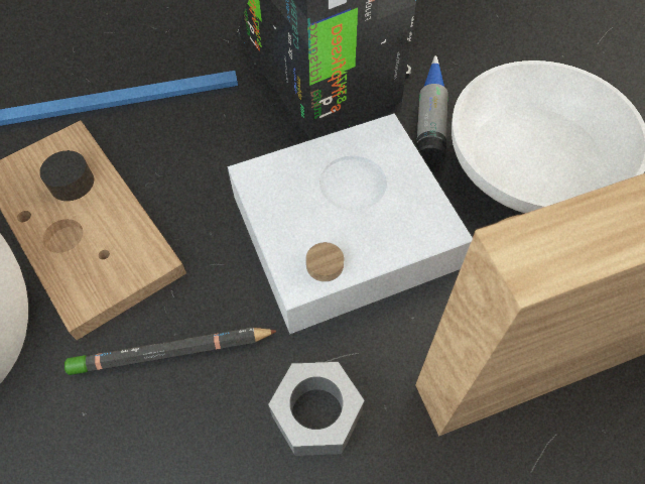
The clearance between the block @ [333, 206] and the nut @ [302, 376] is 2.4 centimeters.
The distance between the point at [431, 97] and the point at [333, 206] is 11.1 centimeters.
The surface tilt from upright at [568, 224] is 90°.
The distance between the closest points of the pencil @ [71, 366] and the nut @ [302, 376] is 2.5 centimeters.
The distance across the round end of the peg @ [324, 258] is 1.9 centimeters.
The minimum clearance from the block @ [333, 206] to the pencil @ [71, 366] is 0.6 centimeters.
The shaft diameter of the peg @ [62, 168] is 2.6 centimeters.
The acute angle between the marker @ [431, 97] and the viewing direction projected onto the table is 8°.
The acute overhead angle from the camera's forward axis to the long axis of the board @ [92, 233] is 35°.
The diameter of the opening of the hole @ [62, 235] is 2.2 centimeters.
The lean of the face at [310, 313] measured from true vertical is 0°.
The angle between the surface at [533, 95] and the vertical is 46°.
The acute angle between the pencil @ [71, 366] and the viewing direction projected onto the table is 81°.
